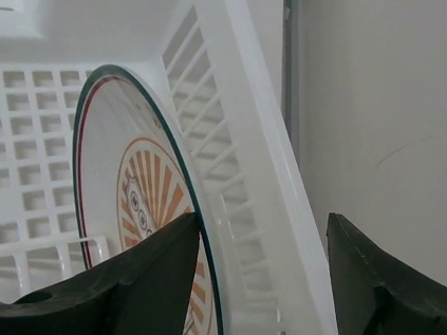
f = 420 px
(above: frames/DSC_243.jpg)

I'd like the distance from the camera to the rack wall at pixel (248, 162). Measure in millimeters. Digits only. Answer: 269
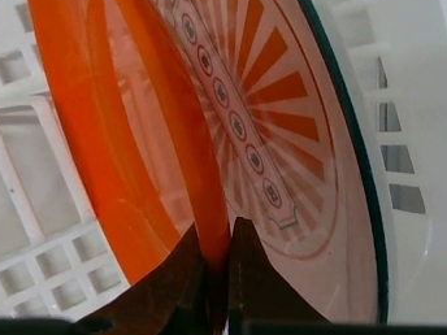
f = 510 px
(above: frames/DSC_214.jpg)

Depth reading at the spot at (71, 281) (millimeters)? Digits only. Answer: 278
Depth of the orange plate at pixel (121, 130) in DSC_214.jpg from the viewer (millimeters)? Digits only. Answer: 197
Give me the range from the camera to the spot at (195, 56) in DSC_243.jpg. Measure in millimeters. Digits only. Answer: 319
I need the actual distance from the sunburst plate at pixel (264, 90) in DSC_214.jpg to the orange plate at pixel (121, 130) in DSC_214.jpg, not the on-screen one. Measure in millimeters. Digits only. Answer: 63
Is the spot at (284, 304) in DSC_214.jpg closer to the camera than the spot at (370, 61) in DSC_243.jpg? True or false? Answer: True.
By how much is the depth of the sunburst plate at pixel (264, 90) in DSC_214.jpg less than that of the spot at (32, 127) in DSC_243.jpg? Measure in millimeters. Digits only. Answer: 175
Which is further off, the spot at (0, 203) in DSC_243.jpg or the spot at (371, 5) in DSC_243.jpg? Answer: spot at (371, 5) in DSC_243.jpg
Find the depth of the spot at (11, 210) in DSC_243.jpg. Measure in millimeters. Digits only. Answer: 314
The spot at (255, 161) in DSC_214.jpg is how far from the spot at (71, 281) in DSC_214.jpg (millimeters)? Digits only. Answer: 142
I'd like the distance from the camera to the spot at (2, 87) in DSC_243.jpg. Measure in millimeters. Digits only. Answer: 341
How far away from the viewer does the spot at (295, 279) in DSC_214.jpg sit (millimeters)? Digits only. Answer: 193
